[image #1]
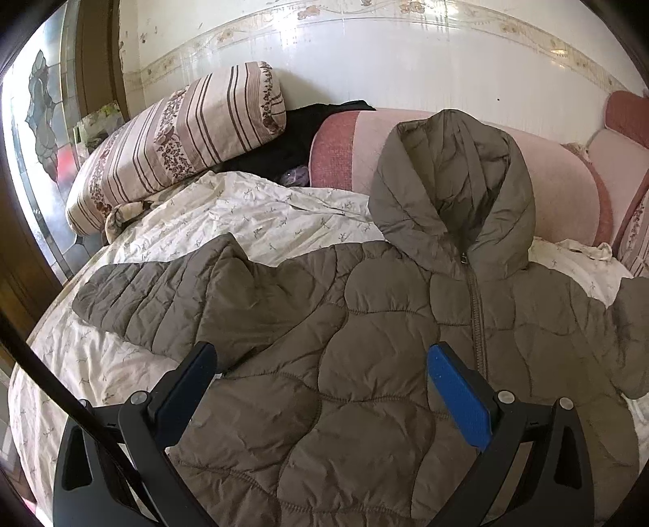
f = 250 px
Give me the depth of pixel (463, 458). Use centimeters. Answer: about 13.2 centimeters
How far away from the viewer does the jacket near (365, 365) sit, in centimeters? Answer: about 20.9 centimeters
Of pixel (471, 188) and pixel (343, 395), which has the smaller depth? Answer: pixel (343, 395)
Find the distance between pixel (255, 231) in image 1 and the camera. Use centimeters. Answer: about 43.7 centimeters
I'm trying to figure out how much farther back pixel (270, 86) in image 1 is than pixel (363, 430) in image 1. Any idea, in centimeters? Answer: about 26.5 centimeters
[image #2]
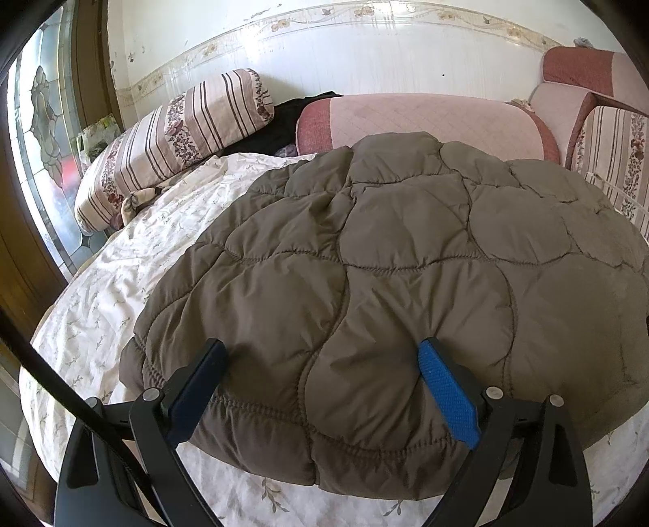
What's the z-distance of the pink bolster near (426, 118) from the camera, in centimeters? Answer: about 50.9 centimeters
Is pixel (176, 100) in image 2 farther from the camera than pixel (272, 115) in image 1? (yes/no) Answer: yes
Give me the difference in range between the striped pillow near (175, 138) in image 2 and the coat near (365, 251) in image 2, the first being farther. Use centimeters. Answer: about 39.3 centimeters
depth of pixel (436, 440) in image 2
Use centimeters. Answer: about 7.0 centimeters
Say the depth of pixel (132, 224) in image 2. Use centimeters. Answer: about 51.8 centimeters
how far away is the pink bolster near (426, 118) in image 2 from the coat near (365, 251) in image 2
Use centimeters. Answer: about 58.4 centimeters
